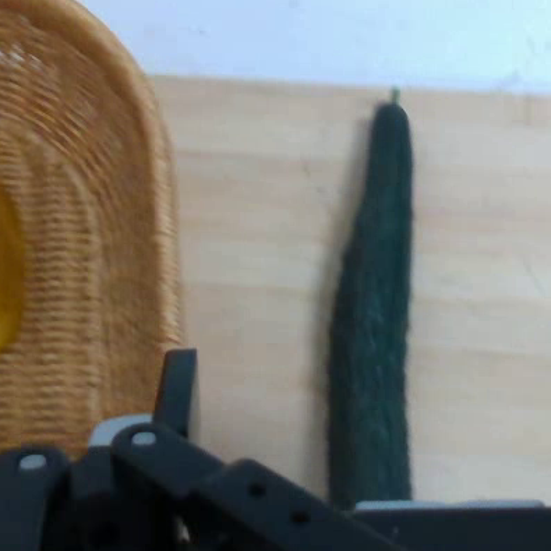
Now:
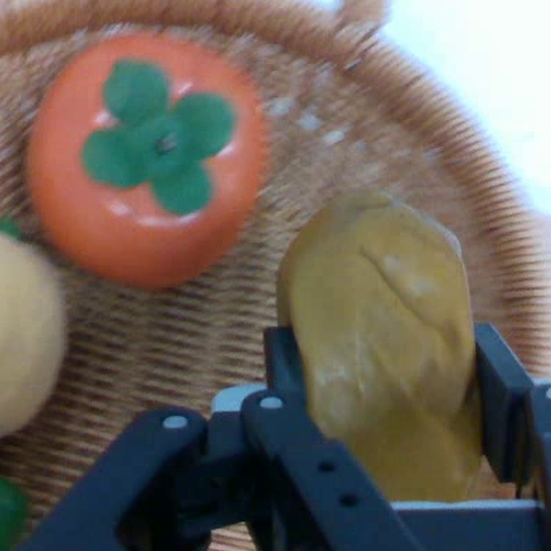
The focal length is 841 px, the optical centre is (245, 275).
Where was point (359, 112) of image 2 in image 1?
[17, 31]
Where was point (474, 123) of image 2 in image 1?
[75, 5]
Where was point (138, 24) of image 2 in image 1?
out of view
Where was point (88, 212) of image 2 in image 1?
out of view
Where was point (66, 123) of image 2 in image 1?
out of view
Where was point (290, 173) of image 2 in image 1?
out of view
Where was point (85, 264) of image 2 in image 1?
out of view
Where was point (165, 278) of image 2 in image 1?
out of view
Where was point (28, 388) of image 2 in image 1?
out of view
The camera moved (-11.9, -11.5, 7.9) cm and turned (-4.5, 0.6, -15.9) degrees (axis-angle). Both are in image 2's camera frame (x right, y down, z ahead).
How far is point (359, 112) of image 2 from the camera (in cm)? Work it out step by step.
In image 1: (17, 31)
Lens distortion: small
With the camera's turn undone = (17, 31) rotated by (4.5, -0.6, 15.9) degrees = (88, -99)
Disparity in x = 88 - 359 = -271 px
Pixels from centre = 88 - 245 = -157 px
Depth = (focal length * move right - pixels from centre * move ahead) / disparity = (841 * (-11.9) - (-157) * 7.9) / (-271) = (-10007.9 - (-1240.3)) / (-271) = -8767.6 / (-271) = 32.4 cm
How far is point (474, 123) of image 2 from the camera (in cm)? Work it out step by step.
In image 1: (75, 5)
Lens distortion: small
With the camera's turn undone = (75, 5) rotated by (4.5, -0.6, 15.9) degrees = (153, -109)
Disparity in x = 153 - 474 = -321 px
Pixels from centre = 153 - 245 = -92 px
Depth = (focal length * move right - pixels from centre * move ahead) / disparity = (841 * (-11.9) - (-92) * 7.9) / (-321) = (-10007.9 - (-726.8)) / (-321) = -9281.1 / (-321) = 28.9 cm
